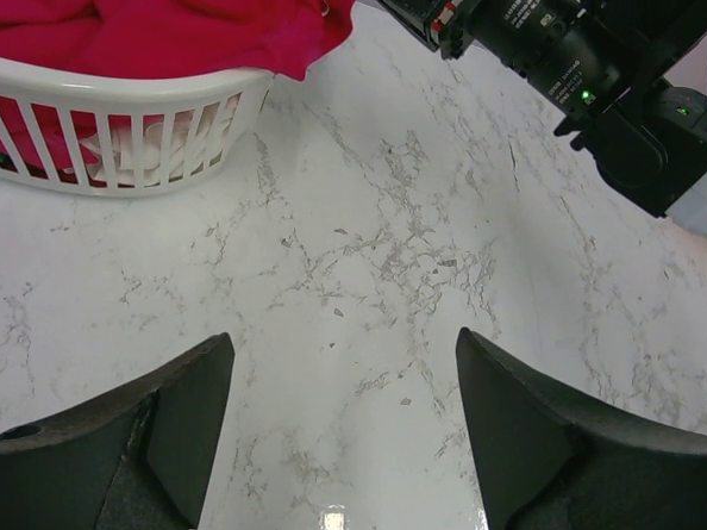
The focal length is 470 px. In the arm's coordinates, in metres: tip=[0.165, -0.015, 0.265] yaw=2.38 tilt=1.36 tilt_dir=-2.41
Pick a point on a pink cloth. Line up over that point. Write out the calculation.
Pink cloth: at (150, 36)
Going straight down, the gripper lands at: (235, 451)
Gap right in the image ≈ -0.107 m
Gap up in the image ≈ 0.263 m
Image right, in the arm's axes = (cos(yaw), sin(yaw)) = (cos(2.38), sin(2.38)) = (-0.724, 0.690)
Image up, in the arm's axes = (-sin(yaw), cos(yaw)) = (-0.690, -0.724)
Move = gap right × image right + gap up × image up = -0.107 × (-0.724, 0.690) + 0.263 × (-0.690, -0.724) = (-0.104, -0.264) m
New position = tip + move = (0.165, -0.015) + (-0.104, -0.264) = (0.061, -0.279) m
Length of the move = √((-0.104)² + (-0.264)²) = 0.284 m
Lined up already (within 0.02 m)? 0.284 ≥ 0.02, so no
